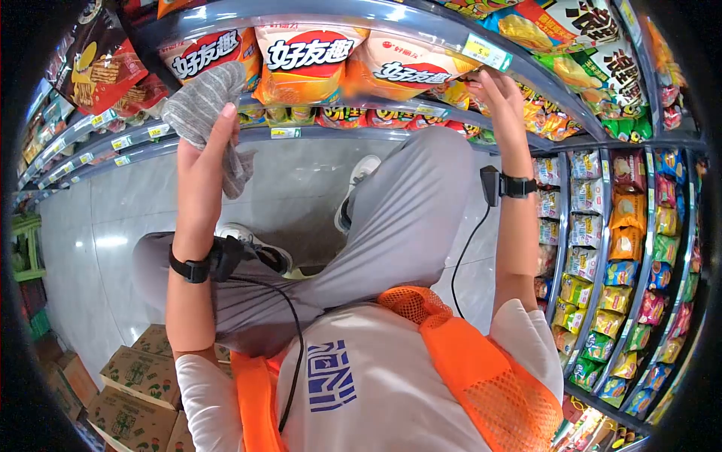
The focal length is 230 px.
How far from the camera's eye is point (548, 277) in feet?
3.060

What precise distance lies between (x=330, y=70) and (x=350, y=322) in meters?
0.374

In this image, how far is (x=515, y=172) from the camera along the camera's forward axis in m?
0.327

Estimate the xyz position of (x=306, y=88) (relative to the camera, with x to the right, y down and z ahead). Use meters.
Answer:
(-0.086, -0.203, 0.292)

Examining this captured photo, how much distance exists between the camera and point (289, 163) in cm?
73.3

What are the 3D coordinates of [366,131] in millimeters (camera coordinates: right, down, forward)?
(9, -323, 756)

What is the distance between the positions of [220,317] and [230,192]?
23.0 centimetres

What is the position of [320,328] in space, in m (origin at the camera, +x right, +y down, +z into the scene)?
(-0.069, 0.162, 0.334)

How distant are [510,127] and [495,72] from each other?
4.11 inches

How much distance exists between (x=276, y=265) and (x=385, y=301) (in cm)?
36.7

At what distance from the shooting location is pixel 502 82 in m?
0.288

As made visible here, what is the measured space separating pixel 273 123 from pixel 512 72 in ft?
2.030

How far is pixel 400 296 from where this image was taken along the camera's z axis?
422mm

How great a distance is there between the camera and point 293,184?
0.746 m

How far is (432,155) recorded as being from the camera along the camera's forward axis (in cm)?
33.5

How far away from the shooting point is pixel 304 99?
327 millimetres

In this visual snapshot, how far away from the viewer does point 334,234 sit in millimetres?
799
